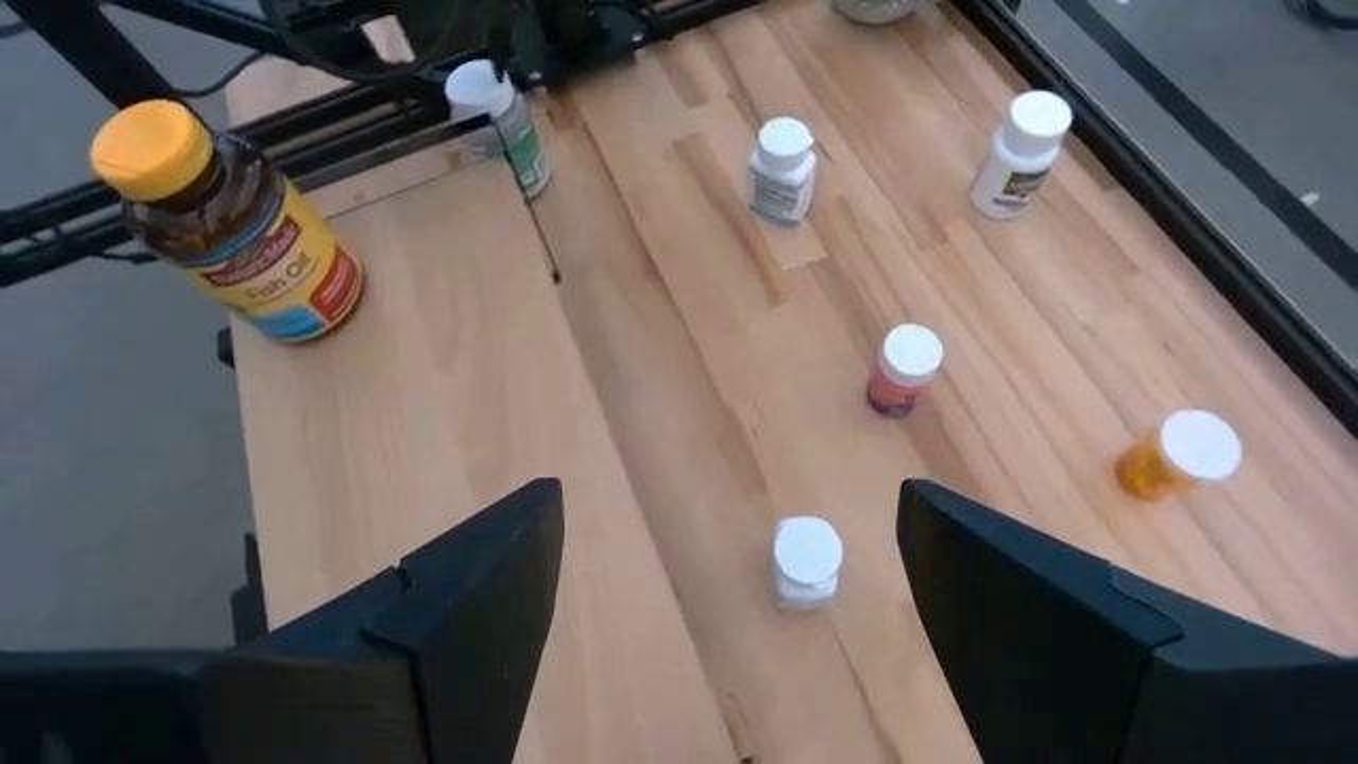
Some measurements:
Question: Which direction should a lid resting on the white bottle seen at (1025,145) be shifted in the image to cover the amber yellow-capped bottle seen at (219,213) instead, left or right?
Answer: left

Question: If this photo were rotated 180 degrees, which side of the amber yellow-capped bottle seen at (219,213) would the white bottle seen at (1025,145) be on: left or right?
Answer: left

